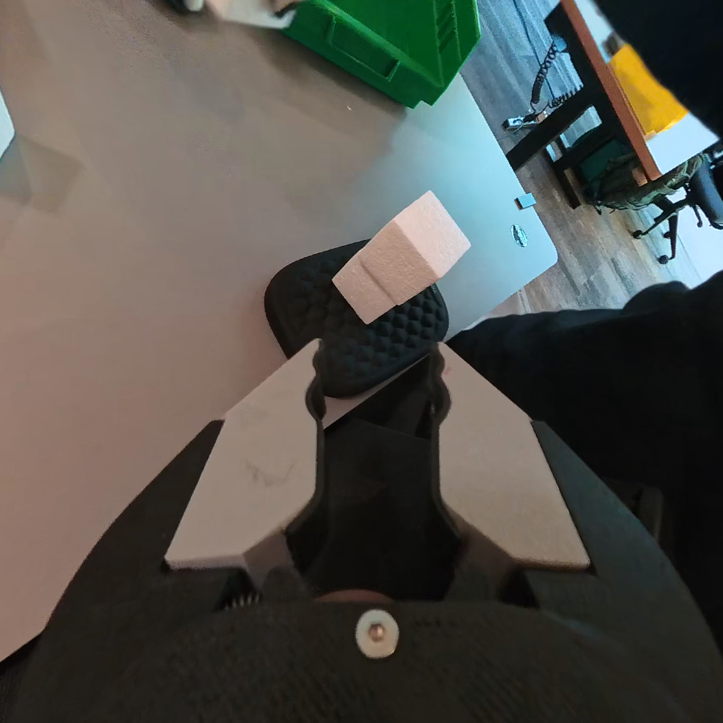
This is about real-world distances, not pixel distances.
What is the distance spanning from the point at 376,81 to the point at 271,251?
0.27 metres

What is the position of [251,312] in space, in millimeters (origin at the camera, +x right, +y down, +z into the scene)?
(-87, -39, 302)

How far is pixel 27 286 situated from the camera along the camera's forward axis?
0.24 meters

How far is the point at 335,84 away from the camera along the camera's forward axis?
0.42m

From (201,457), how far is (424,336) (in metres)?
0.29

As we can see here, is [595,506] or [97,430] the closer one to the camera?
[595,506]

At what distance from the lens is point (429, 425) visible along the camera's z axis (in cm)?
32.6

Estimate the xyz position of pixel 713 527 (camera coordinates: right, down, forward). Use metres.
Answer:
(0.154, 0.073, 0.147)

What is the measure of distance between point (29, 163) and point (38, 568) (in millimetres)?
251

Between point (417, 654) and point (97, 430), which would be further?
point (97, 430)

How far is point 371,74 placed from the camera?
1.392ft

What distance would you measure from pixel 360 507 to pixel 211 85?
38.0cm

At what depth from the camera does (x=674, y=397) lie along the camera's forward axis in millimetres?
195

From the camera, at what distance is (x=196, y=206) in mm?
305

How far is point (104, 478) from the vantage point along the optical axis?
226 millimetres

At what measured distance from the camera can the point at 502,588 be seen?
0.06 m

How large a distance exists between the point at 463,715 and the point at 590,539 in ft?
0.12

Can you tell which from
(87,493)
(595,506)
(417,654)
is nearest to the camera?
(417,654)

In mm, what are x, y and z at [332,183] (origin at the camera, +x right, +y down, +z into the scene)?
(-27, -178, 382)

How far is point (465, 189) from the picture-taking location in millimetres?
493

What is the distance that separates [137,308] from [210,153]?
153mm

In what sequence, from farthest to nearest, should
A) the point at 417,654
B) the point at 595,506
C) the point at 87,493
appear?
1. the point at 87,493
2. the point at 595,506
3. the point at 417,654

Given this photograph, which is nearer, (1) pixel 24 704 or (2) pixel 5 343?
(1) pixel 24 704
